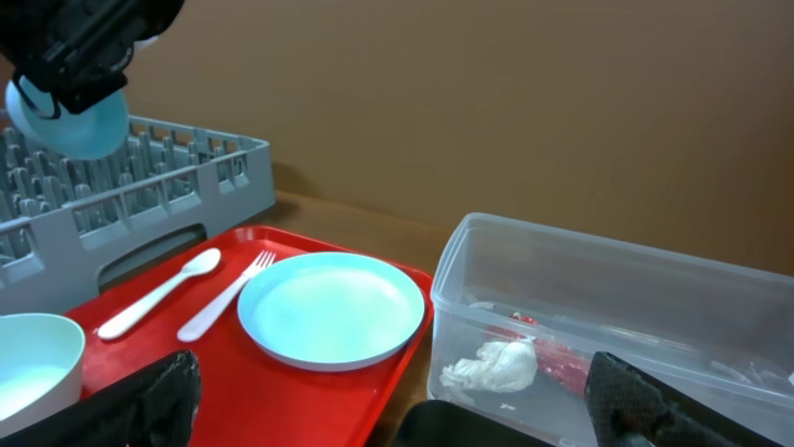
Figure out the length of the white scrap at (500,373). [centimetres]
My estimate is 6.5 cm.
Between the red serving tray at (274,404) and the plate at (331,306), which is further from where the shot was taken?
The plate is the farther one.
